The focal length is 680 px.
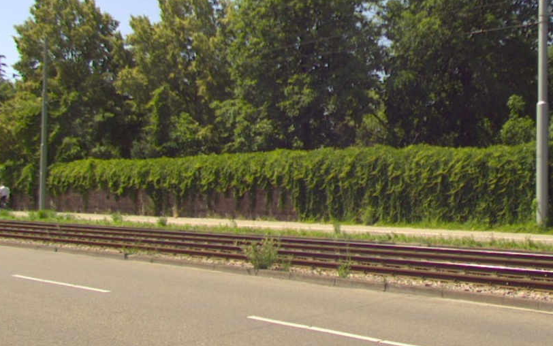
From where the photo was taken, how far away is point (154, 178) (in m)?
34.9

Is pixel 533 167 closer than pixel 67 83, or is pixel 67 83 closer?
pixel 533 167

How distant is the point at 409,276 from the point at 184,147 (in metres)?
36.2

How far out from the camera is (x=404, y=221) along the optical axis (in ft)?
80.2

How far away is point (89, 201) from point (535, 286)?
1299 inches

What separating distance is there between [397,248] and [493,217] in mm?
6055

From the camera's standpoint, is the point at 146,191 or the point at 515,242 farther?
the point at 146,191

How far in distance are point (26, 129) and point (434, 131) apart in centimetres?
2611

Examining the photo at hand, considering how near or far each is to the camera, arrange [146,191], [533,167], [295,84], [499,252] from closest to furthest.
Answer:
[499,252] < [533,167] < [295,84] < [146,191]

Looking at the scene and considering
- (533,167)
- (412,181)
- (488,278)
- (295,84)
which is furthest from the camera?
(295,84)

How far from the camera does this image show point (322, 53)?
34707mm

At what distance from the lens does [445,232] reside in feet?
73.0

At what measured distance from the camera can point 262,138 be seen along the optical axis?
3141 centimetres

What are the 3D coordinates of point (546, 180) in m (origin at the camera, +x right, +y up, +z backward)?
(8.36, -0.22, -20.54)

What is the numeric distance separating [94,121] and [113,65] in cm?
505

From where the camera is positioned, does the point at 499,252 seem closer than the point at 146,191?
Yes

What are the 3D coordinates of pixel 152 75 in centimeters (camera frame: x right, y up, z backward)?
(-791, 613, -4440)

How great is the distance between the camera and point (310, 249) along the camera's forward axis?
1758cm

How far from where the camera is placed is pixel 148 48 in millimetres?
44775

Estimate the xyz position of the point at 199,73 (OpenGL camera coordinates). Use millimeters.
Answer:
(-4977, 6327, -45221)

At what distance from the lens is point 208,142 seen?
45692mm

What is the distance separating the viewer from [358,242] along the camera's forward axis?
19389 mm

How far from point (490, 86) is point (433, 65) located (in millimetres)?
2933
